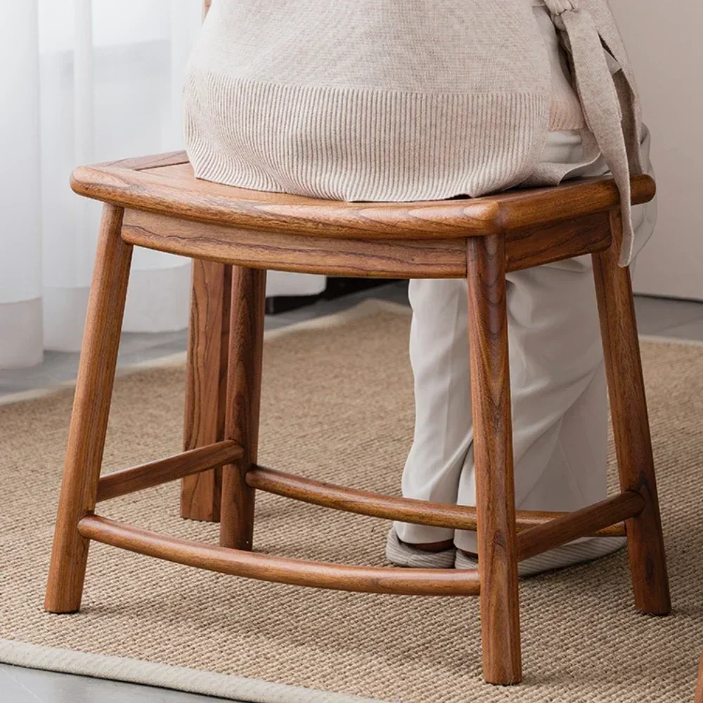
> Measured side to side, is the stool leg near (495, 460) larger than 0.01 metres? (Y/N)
Y
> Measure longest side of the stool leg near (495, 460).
around 0.41 metres
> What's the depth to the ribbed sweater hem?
around 1.89 metres
